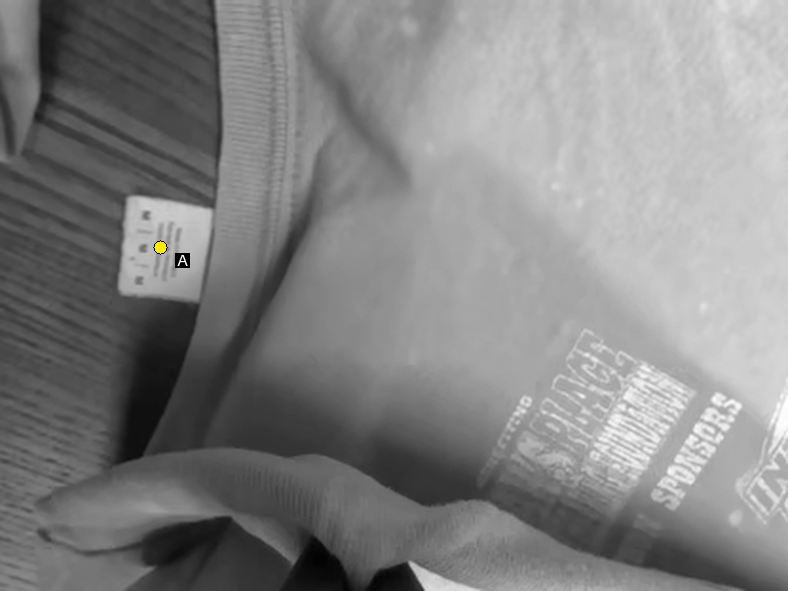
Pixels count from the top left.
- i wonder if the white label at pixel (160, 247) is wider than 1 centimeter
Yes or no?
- yes
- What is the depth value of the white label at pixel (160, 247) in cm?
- 16.8 centimeters
